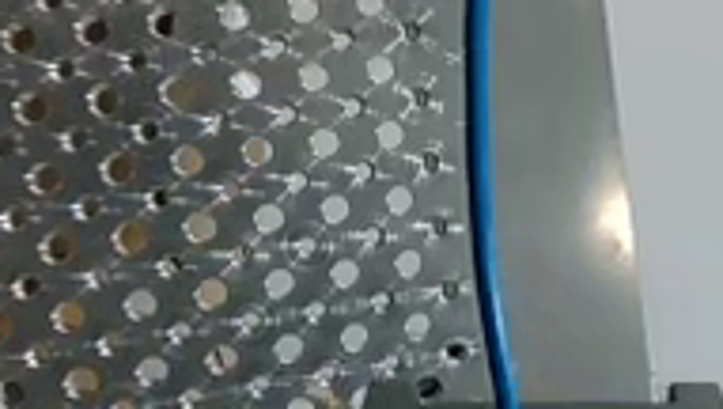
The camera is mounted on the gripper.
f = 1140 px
The range from the camera to the spot at pixel (618, 342) is 36 centimeters.
The range from the camera to the spot at pixel (603, 145) is 36 centimeters.
The range from the camera to the spot at pixel (369, 210) is 35 centimeters.
The range from the camera to the spot at pixel (569, 32) is 35 centimeters.
The range from the camera to the spot at pixel (183, 270) is 35 centimeters.
The range from the camera to the spot at pixel (668, 338) is 37 centimeters.
The distance from the camera to the spot at pixel (694, 9) is 37 centimeters.
